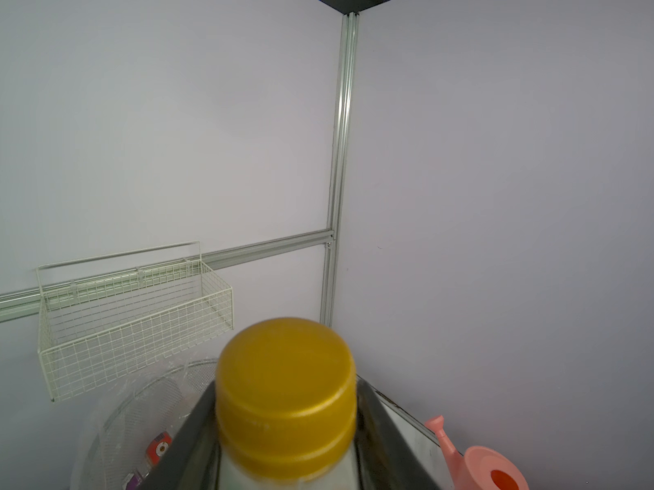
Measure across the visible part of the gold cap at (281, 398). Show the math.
Actual size ≈ 3.5 cm
Opposite edges: (216, 398), (355, 398)
Apparent size = 355 - 216 = 139 px
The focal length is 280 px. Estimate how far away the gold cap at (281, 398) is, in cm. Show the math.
Distance from the camera = focal length × actual size / apparent size = 280 × 3.5 / 139 = 7.1 cm
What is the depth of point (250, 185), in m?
0.66
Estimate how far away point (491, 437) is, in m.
0.63
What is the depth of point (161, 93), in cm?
49.9
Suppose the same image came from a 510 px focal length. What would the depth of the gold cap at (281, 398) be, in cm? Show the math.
Distance from the camera = focal length × actual size / apparent size = 510 × 3.5 / 139 = 12.8 cm
